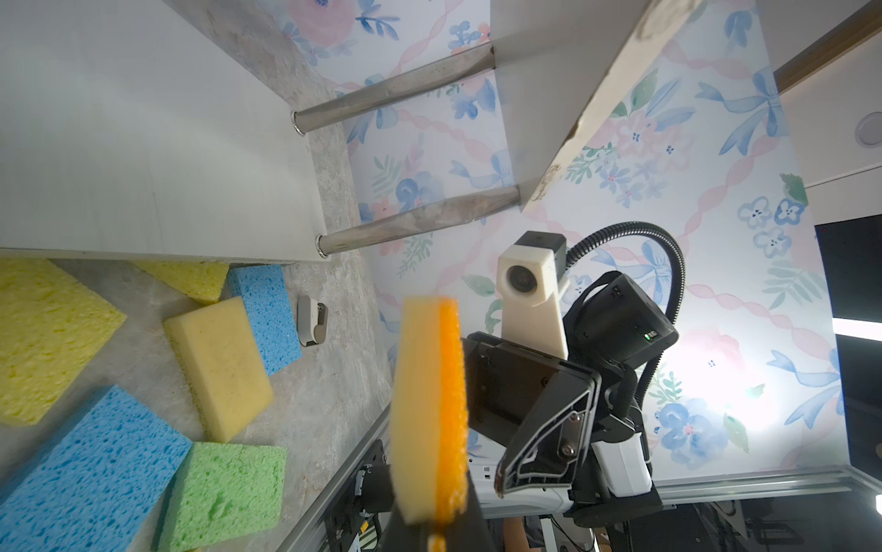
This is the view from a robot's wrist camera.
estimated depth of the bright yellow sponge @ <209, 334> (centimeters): 28.5
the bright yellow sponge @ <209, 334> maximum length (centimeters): 11.5
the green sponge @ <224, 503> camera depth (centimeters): 26.7
